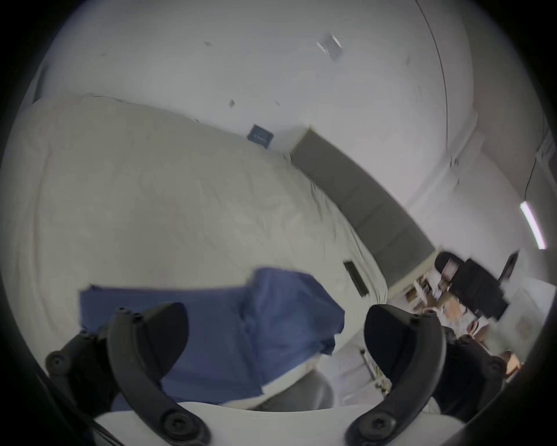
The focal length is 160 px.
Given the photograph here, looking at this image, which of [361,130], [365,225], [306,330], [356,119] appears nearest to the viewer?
[306,330]

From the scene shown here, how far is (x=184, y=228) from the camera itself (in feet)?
0.93

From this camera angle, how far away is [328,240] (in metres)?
0.62

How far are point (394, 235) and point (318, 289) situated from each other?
0.50 meters

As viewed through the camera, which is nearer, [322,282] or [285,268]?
[285,268]

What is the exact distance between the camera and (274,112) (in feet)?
3.27

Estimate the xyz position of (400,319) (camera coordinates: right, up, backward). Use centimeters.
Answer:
(5.6, -4.4, -5.4)

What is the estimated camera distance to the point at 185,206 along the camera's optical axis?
1.039 ft

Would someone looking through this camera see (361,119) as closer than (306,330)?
No

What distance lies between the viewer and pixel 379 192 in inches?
27.13

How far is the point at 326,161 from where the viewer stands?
0.95m

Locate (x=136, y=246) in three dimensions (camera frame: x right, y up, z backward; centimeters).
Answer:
(-22.5, -3.5, -19.6)

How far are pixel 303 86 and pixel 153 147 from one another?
1.07 meters

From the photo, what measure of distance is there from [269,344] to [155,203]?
0.33 m

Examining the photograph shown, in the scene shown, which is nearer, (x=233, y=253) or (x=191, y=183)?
(x=233, y=253)

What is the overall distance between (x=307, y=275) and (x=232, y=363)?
0.27 metres

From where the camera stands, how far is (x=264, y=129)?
1.07m

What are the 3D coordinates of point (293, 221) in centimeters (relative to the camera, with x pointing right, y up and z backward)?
(4.8, 0.9, -55.1)

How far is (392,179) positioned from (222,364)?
310.9 cm

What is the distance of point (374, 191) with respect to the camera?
0.71 m

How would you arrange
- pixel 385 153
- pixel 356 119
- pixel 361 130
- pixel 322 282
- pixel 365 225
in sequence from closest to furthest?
pixel 322 282, pixel 365 225, pixel 356 119, pixel 361 130, pixel 385 153

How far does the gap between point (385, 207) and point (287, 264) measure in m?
0.57

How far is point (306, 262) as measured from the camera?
45.0cm
